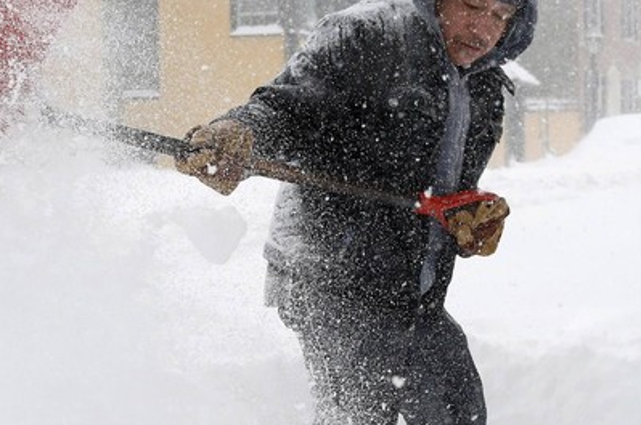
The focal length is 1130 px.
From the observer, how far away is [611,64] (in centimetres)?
3541

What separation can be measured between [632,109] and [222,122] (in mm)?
37628

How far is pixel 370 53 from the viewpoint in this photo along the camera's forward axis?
259cm

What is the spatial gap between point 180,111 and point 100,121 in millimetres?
18038

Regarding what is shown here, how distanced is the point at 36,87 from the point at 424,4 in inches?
36.5

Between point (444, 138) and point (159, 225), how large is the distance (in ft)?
2.71

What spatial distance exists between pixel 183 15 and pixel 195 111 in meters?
1.74

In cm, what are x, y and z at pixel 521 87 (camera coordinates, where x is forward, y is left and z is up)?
(2872, -514, 321)

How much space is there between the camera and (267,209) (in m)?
9.91

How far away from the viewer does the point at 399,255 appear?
265 centimetres

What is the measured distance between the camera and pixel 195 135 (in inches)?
89.9

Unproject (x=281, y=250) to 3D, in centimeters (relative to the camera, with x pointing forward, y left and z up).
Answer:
(268, 9, -9)

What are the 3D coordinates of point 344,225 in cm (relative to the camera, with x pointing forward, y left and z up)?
(262, -6, -3)

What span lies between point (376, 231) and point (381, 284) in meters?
0.12

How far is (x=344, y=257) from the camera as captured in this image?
2617 mm

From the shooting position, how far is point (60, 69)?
2.85 m

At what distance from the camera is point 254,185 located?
12.0 meters

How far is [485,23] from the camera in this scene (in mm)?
2683
